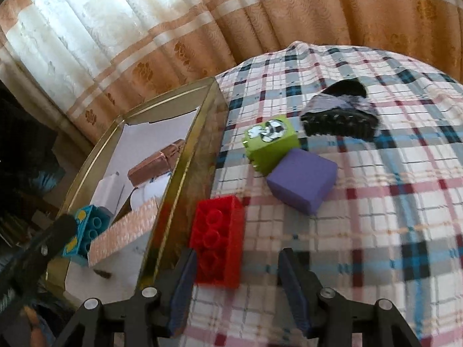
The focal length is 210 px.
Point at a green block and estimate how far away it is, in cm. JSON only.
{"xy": [268, 140], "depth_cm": 14.9}
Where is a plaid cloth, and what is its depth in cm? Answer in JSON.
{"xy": [405, 228], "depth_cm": 9.9}
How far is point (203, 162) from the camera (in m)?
0.176
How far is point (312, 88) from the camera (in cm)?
21.5
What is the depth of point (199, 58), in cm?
50.5
